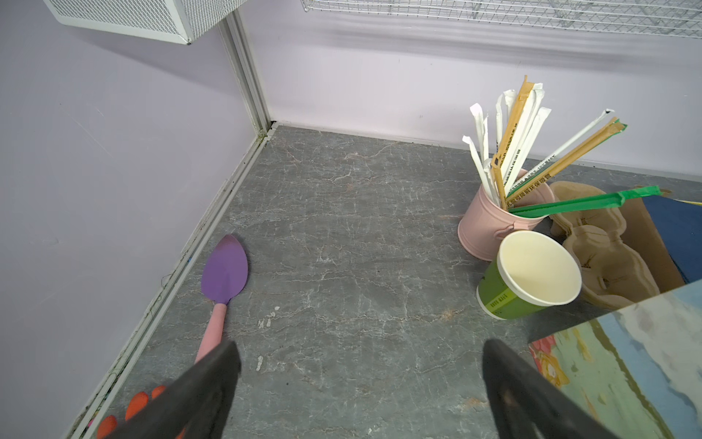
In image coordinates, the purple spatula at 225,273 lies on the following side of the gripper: left.
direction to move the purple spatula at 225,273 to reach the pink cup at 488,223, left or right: right
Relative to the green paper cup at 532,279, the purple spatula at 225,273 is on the left in the image.
